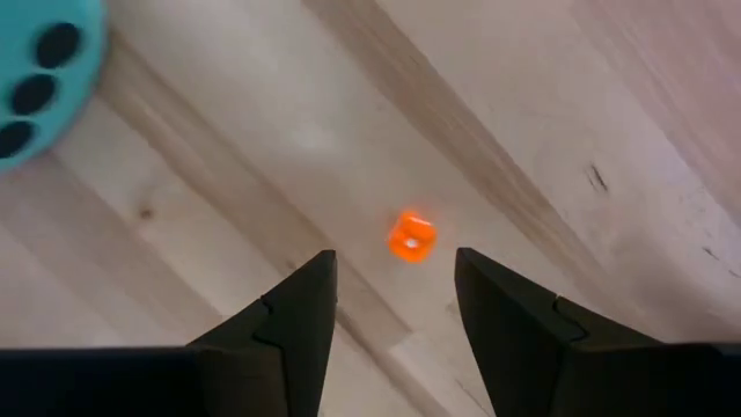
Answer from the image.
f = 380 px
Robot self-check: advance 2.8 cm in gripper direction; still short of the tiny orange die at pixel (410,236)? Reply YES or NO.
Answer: YES
